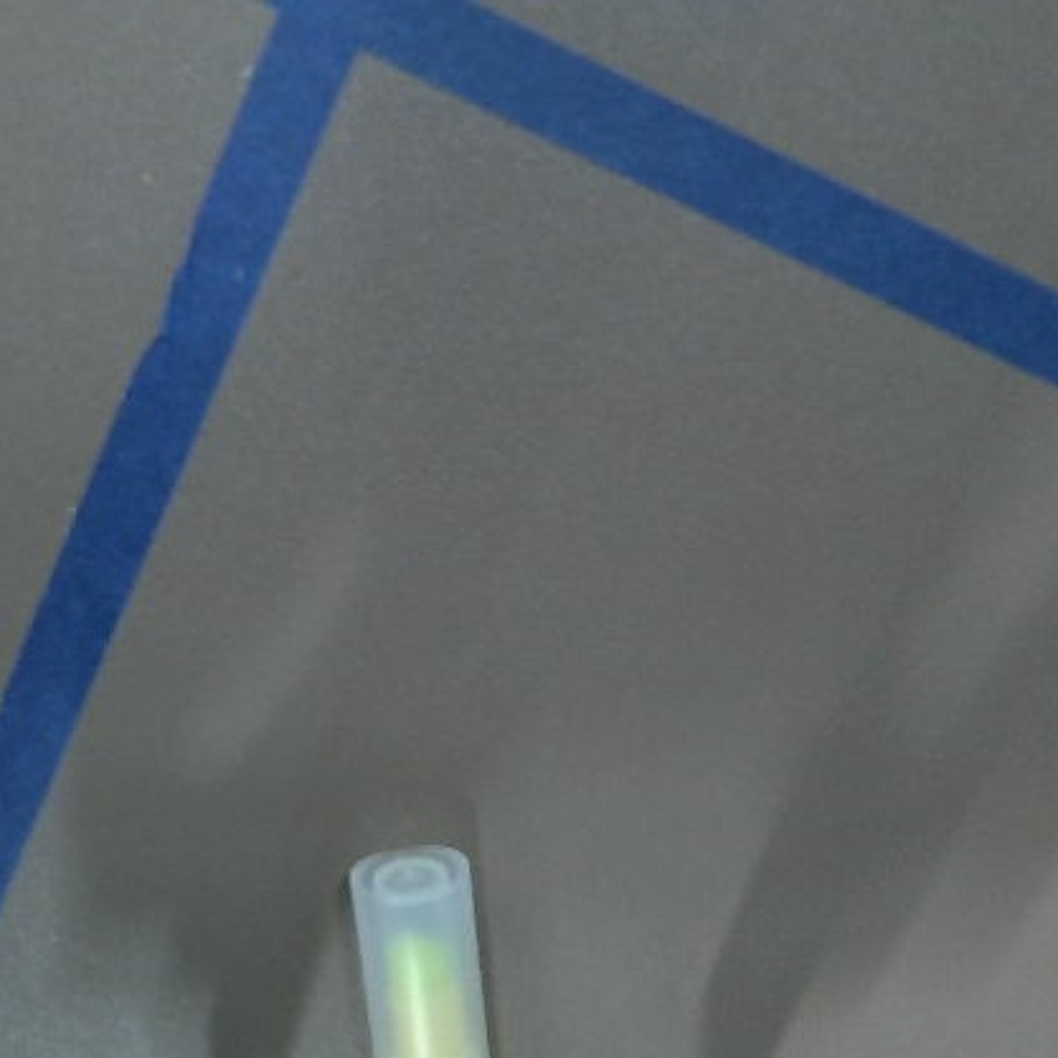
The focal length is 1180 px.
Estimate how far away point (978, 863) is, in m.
0.164
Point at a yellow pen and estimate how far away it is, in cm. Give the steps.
Location: (412, 894)
Endpoints: (375, 1042), (486, 1029)
Apparent size = √((486 - 375)² + (1042 - 1029)²) = 112 px
Real size ≈ 1.5 cm
Distance = focal length × real size / apparent size = 1180 × 1.5 / 112 = 15.8 cm
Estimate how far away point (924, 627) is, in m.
0.156
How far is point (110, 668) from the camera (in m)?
0.152
